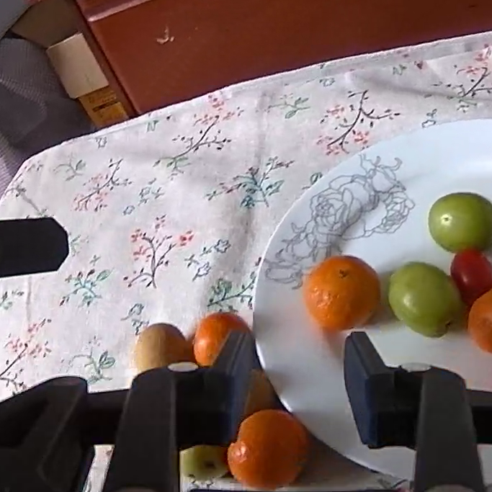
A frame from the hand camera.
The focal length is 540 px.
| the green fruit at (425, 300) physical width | 3.3 centimetres |
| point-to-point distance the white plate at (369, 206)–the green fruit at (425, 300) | 8.8 centimetres |
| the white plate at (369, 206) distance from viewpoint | 28.9 centimetres |
